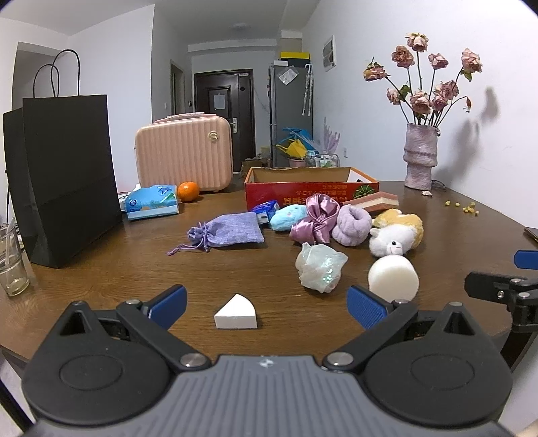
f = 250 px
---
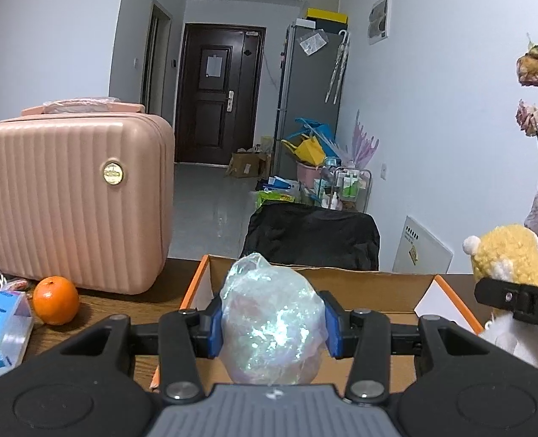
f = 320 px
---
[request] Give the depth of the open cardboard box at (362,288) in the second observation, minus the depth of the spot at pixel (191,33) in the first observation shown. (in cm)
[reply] -279 cm.
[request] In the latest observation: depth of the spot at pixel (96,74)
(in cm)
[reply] ~210 cm.
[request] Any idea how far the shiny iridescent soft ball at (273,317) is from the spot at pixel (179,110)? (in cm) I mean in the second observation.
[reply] ~470 cm.
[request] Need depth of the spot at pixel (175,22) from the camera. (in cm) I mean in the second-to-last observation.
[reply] ~265 cm.
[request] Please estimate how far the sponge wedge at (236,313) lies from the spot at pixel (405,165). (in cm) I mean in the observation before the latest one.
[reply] ~130 cm.
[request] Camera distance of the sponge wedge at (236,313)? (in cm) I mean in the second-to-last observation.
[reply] ~25 cm.
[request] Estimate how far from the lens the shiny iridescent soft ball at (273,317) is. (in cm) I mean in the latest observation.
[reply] ~12 cm.
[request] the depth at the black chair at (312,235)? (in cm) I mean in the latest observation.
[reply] ~119 cm.
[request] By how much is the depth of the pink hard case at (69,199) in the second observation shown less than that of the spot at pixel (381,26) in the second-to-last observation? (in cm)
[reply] 75 cm.
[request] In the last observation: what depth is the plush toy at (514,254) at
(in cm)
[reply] ~16 cm.
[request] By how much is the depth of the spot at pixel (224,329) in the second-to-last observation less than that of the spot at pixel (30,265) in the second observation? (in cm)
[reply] 10 cm.
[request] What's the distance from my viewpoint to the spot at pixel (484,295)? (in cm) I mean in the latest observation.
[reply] ~17 cm.
